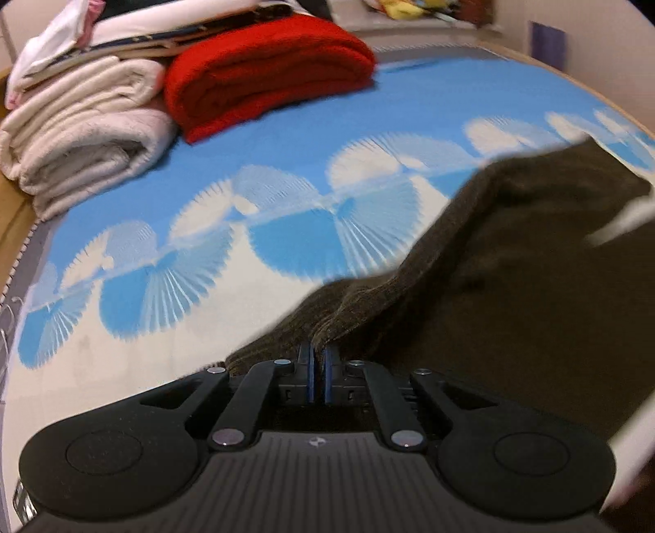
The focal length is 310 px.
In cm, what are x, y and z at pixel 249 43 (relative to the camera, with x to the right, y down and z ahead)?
(-16.9, -54.8, 55.6)

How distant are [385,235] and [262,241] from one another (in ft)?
0.57

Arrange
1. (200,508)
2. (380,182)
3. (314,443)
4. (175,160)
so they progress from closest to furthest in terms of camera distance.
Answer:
(200,508) → (314,443) → (380,182) → (175,160)

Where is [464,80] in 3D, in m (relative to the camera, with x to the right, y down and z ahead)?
(0.445, -0.603, 0.733)

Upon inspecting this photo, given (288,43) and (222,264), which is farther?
(288,43)

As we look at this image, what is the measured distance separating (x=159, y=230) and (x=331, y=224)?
1.058 feet

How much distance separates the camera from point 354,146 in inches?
21.94

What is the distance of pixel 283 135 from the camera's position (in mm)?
638

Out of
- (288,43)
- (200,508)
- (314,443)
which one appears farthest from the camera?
(288,43)

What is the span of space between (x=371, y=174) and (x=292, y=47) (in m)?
0.42

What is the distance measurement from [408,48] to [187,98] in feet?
3.29

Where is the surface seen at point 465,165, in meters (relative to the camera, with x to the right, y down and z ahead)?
(0.254, -0.195, 0.473)

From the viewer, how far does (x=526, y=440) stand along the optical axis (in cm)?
5.2

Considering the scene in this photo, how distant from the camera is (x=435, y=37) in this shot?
103.9 centimetres

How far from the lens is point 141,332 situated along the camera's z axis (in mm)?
371

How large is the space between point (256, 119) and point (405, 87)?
43.1cm

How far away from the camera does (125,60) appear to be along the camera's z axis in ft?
1.77

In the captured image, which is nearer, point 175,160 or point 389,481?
point 389,481

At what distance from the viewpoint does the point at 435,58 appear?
90.7cm

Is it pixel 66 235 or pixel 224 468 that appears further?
pixel 66 235

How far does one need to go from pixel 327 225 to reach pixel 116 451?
15.89 inches

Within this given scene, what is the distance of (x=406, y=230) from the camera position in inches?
15.81

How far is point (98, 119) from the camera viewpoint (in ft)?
1.82
